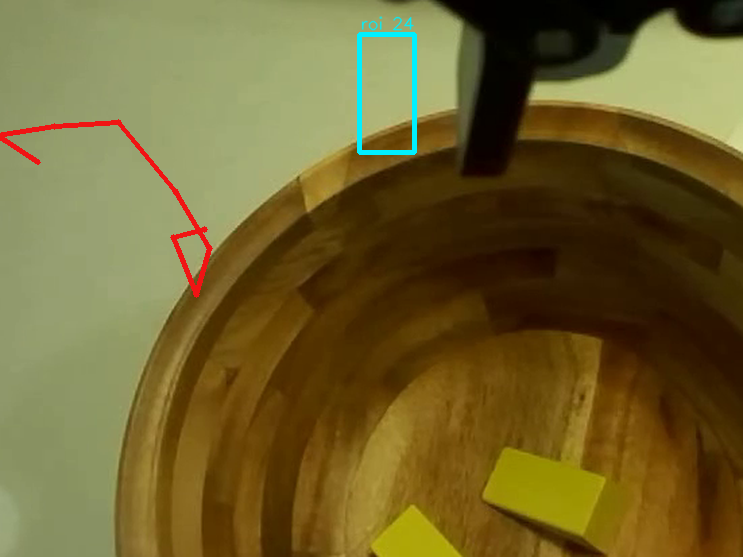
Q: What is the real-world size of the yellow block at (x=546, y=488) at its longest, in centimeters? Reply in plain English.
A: Around 6.4 centimetres long.
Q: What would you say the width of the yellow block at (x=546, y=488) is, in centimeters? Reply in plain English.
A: Looks like 3.0 centimetres.
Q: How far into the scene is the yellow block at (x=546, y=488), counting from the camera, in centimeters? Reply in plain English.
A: Approximately 45.7 centimetres.
